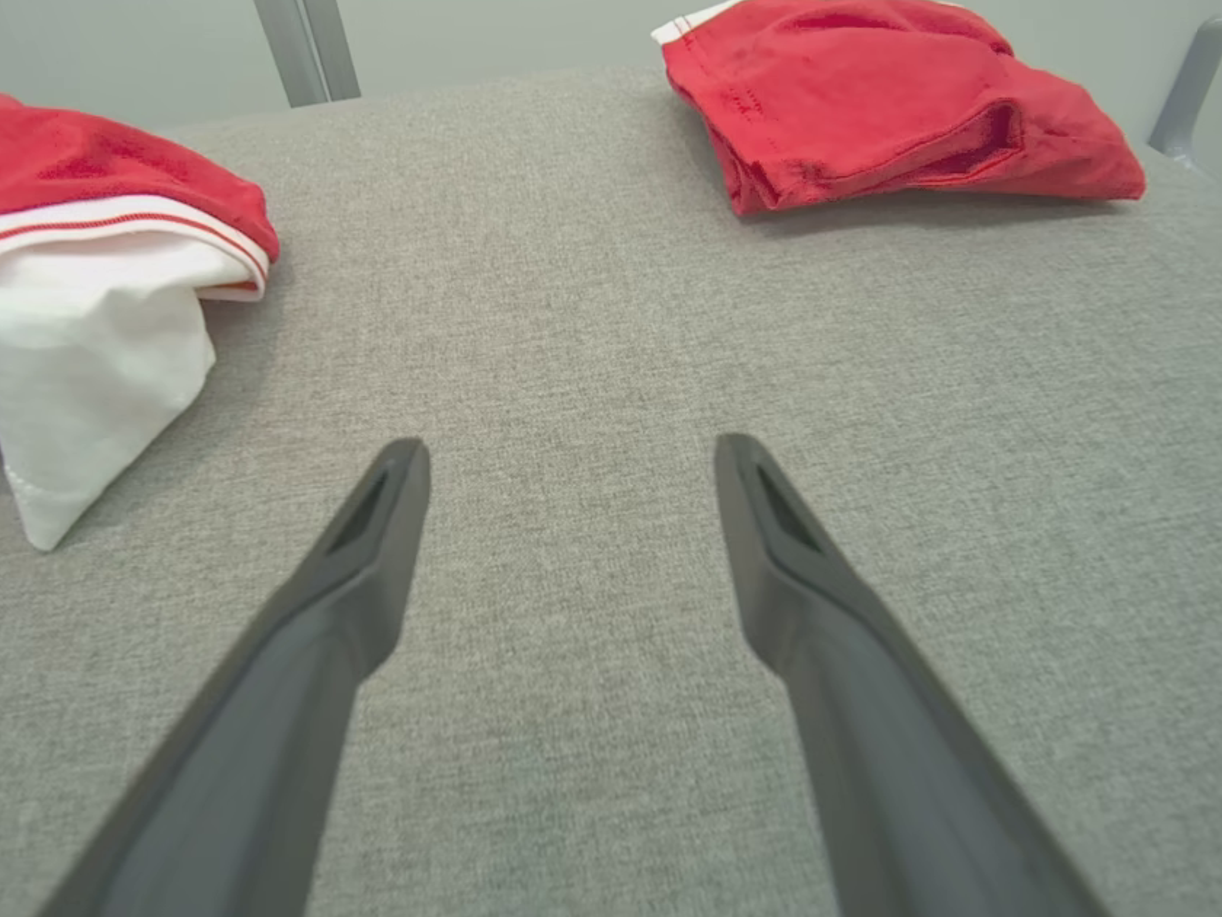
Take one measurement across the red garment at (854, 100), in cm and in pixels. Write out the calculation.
True size ≈ 14.2 cm
Edges: (694, 107), (1084, 91)
Apparent size = √((1084 - 694)² + (107 - 91)²) = 390 px
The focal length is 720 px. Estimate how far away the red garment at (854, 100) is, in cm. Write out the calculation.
Distance from the camera = focal length · true size / apparent size = 720 · 14.2 / 390 = 26.2 cm
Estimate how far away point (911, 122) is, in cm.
25.0
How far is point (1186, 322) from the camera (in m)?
0.220
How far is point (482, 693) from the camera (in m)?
0.157
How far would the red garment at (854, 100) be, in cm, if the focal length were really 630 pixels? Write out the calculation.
Distance from the camera = focal length · true size / apparent size = 630 · 14.2 / 390 = 22.9 cm
